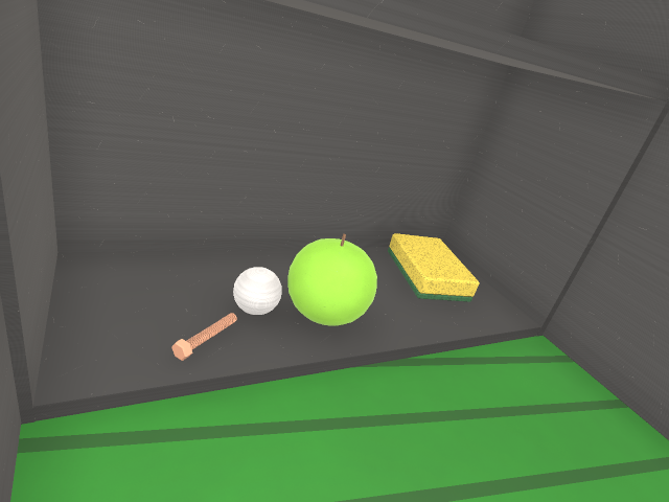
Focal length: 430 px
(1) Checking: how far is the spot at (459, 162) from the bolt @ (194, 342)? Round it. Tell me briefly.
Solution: Looks like 37 centimetres.
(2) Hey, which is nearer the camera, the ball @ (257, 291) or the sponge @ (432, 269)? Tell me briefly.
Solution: Pretty sure it's the ball.
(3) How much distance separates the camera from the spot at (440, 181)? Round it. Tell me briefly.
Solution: 52 centimetres.
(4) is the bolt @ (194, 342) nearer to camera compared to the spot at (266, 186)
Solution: yes
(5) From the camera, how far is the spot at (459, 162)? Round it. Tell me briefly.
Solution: Depth: 52 centimetres.
